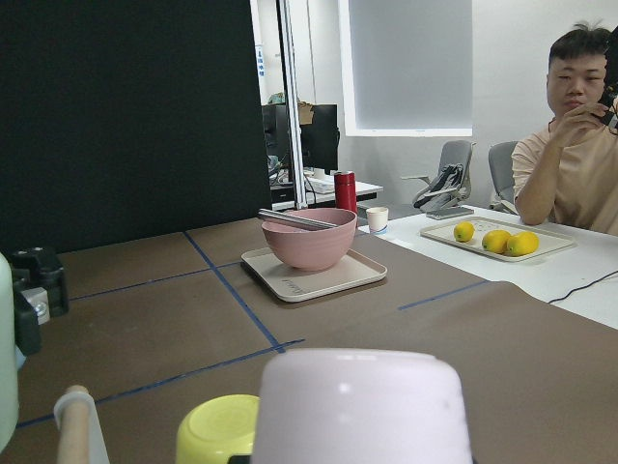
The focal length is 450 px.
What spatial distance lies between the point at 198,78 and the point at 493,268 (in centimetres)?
98.1

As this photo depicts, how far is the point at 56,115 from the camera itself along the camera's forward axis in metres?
1.182

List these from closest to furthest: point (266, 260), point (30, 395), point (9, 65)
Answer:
point (30, 395), point (266, 260), point (9, 65)

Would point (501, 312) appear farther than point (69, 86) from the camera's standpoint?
No

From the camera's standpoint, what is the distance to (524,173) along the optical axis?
1.507m

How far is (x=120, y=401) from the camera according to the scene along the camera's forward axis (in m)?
0.535

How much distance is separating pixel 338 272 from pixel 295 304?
0.157 metres

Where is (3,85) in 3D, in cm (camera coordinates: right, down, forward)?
(-77.5, -36.6, 112.1)

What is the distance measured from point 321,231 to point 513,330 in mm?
366

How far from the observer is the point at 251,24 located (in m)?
1.368

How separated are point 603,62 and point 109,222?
1500 mm

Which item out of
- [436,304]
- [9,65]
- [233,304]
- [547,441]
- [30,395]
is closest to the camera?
[547,441]

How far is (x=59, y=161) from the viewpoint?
1.203 metres

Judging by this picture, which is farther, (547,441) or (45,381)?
(45,381)

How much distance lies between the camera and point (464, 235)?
1309 mm

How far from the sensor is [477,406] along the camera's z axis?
0.472 metres

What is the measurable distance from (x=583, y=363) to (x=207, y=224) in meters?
1.110

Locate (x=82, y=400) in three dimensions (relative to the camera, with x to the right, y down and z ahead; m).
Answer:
(-0.121, 0.091, 0.237)

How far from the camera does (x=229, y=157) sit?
1.406 meters

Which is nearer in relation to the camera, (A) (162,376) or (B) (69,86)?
(A) (162,376)

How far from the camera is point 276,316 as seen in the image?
72.4cm

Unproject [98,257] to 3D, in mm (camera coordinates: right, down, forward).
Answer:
(-540, 69, 1142)

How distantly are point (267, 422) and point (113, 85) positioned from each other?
51.88 inches
